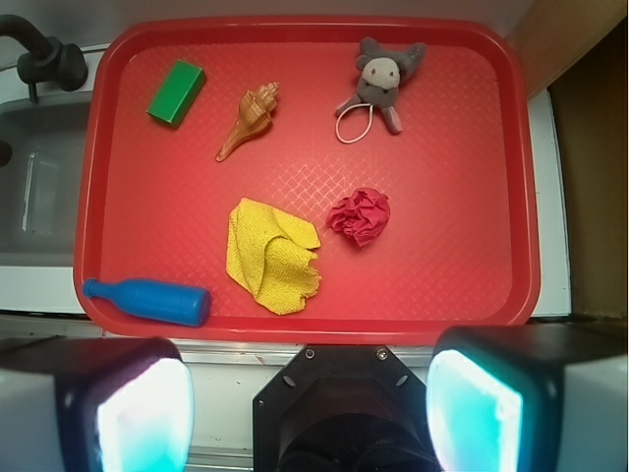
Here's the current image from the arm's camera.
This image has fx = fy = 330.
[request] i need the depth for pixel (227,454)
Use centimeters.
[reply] Looks like 28.6 centimeters.
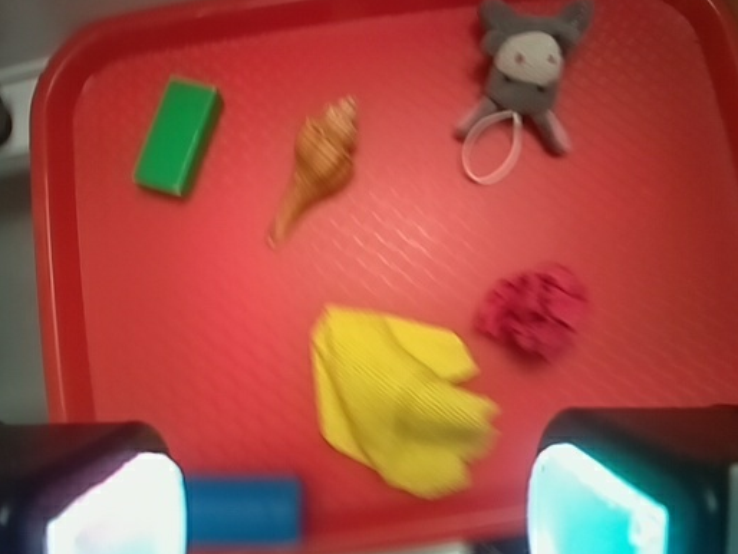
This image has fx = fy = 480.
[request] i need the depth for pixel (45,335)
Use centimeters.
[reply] Looks like 24.3 centimeters.
